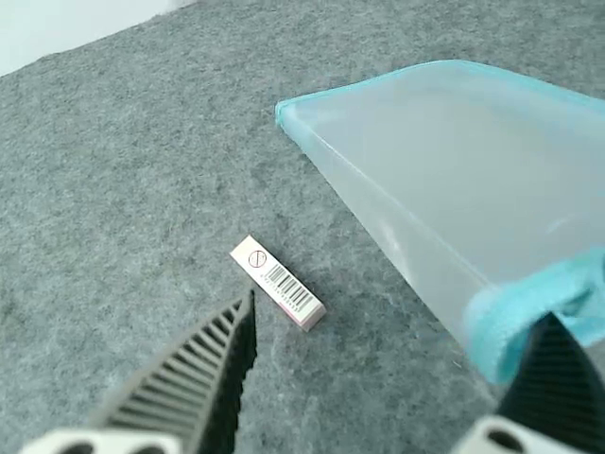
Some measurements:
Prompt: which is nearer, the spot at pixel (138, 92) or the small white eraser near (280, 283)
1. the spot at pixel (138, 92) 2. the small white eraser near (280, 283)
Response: 2

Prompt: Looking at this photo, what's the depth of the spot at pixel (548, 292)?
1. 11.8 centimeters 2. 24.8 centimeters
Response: 1

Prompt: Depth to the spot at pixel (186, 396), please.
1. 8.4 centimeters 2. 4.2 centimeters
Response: 1

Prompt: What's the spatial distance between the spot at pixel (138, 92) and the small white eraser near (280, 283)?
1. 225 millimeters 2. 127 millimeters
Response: 1

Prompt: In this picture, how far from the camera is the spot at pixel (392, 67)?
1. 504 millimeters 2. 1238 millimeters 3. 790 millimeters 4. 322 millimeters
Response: 4

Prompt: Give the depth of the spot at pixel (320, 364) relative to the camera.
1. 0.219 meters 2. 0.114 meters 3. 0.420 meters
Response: 1

